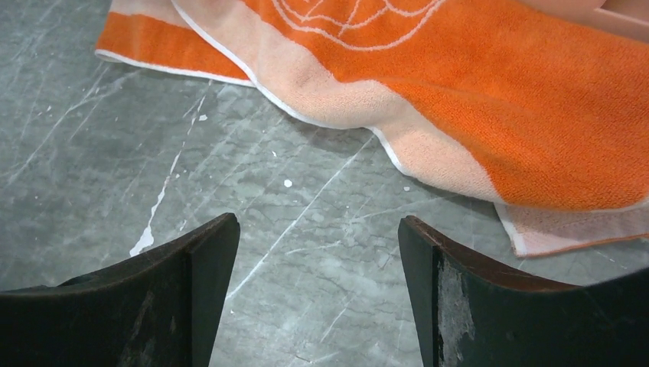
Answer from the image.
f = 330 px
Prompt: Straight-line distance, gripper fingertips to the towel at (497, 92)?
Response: Approx. 17.1 centimetres

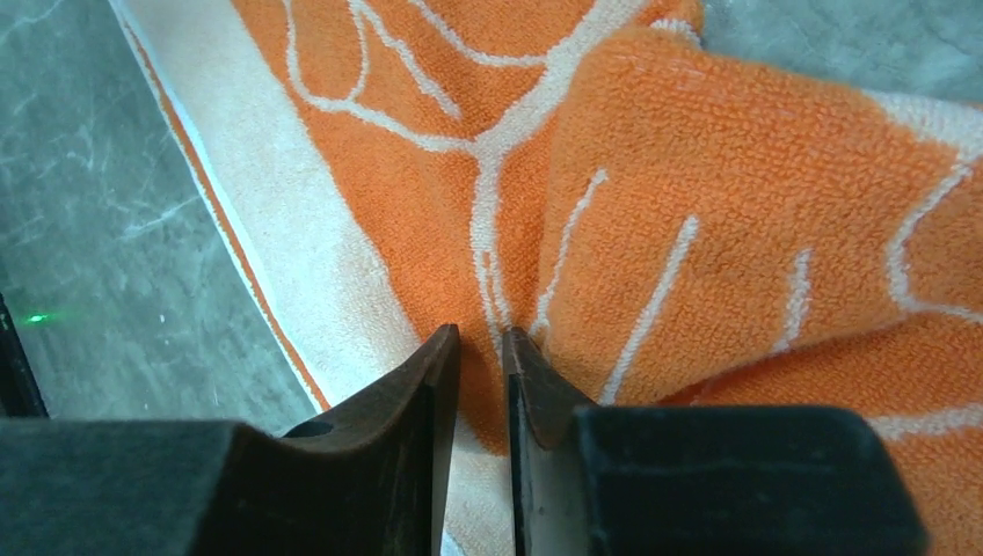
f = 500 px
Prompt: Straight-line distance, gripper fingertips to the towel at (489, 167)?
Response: Approx. 5.0 centimetres

